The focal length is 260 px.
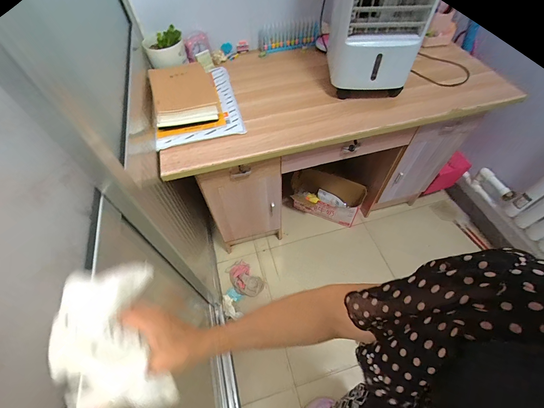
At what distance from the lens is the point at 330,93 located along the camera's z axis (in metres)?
0.915

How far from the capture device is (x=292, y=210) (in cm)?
148.1

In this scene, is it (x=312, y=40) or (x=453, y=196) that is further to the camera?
(x=453, y=196)

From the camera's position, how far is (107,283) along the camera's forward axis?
1.054 feet

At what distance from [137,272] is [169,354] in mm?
118

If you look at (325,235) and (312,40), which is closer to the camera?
(312,40)

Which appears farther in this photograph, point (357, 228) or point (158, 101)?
point (357, 228)

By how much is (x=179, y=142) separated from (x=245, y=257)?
2.435 ft

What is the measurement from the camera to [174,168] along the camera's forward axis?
0.734 m

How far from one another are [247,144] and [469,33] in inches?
42.12

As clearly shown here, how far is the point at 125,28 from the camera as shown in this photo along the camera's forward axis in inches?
32.01

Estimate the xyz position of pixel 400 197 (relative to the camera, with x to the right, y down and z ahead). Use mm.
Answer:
(698, -37, 1389)

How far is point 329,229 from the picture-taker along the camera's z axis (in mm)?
1432

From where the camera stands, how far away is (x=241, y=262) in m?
1.319

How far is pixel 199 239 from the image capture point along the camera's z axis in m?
1.211

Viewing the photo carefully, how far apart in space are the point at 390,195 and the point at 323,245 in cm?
43.6

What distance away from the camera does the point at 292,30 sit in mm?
1070

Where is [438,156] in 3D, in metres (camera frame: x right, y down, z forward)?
(0.741, -0.211, 1.140)

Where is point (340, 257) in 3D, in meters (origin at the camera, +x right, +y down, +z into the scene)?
(0.384, 0.295, 1.428)

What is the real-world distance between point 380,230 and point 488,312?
1.265 m

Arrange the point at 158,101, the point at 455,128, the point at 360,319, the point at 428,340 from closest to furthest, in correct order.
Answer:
the point at 428,340, the point at 360,319, the point at 158,101, the point at 455,128

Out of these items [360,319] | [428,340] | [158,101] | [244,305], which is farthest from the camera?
[244,305]

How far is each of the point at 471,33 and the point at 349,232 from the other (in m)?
1.009
